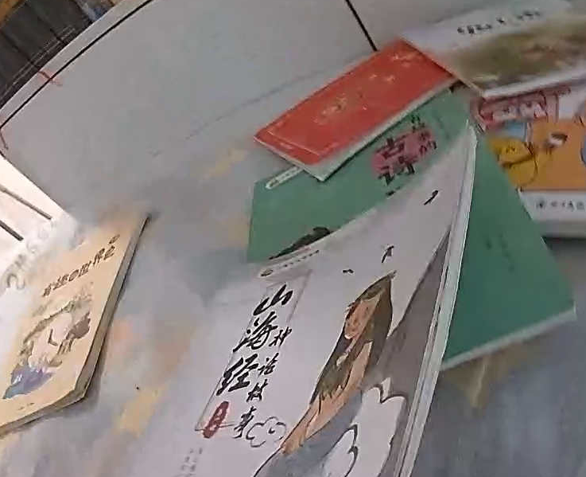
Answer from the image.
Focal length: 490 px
How far from the camera would you say pixel (548, 279) is? In inches, please. Format: JSON

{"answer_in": 7}

How far from the camera would you say pixel (498, 351) is? In inches, please. Format: JSON

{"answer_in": 8}

How far from the camera would you say pixel (245, 30) is? In inches, please. Format: JSON

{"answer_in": 20}

